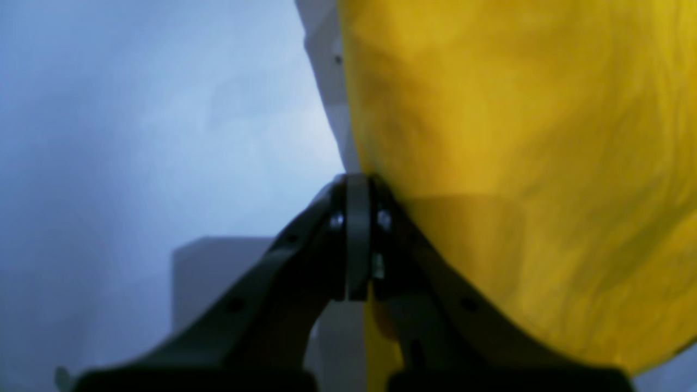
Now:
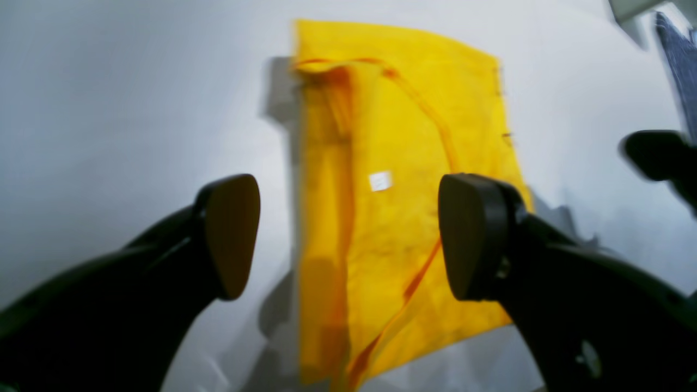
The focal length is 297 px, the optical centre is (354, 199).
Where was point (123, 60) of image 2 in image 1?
out of view
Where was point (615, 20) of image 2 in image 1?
out of view
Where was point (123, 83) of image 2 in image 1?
out of view
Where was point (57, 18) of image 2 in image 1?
out of view
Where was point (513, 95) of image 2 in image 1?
out of view
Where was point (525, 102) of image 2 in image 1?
out of view
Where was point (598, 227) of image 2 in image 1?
out of view
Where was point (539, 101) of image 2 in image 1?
out of view
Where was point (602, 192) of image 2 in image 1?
out of view
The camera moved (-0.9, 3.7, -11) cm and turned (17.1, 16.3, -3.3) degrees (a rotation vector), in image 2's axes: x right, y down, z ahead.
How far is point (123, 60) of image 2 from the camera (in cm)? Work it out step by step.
Same point in image 1: out of view, so can't triangulate
Depth by eye: about 17.5 cm
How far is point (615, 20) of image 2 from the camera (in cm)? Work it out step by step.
Same point in image 1: out of view, so can't triangulate
Depth by eye: about 38.0 cm
